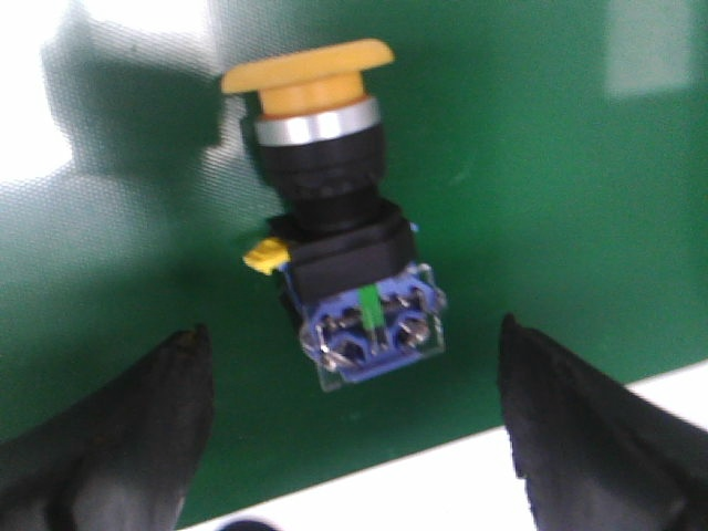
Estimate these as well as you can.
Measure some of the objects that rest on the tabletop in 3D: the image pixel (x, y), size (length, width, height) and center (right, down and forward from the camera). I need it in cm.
- yellow push button switch: [323, 79], [3.7, 1.3, 3.0], [-1.2, -4.3, 12.8] cm

